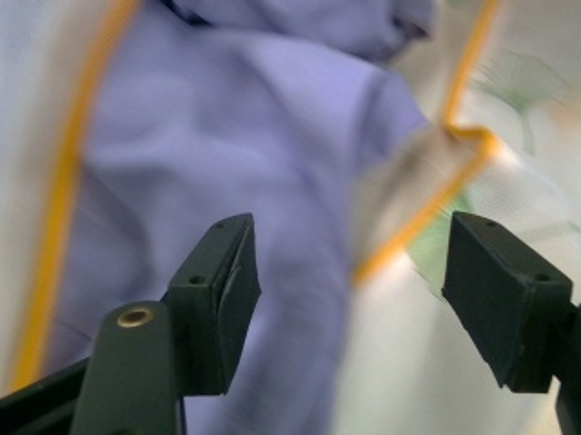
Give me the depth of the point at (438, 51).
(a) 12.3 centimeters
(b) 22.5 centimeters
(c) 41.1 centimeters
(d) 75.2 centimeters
b
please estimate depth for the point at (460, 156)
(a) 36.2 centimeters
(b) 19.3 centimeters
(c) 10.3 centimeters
b
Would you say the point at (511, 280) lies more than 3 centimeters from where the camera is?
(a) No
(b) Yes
b
